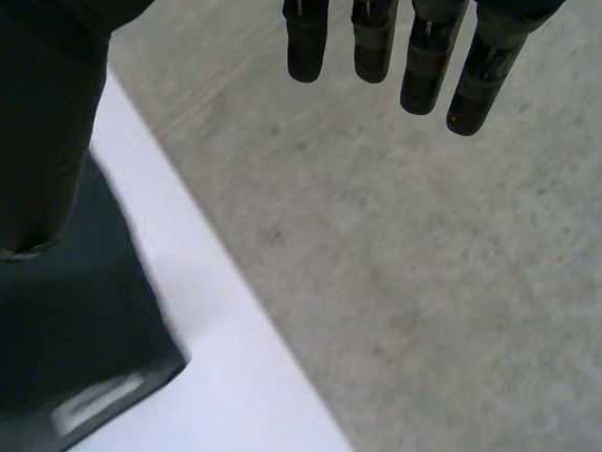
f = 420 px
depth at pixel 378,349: 54.0 cm
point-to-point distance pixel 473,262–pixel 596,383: 19.2 cm
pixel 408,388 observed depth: 53.6 cm
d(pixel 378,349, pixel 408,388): 6.2 cm
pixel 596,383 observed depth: 47.9 cm
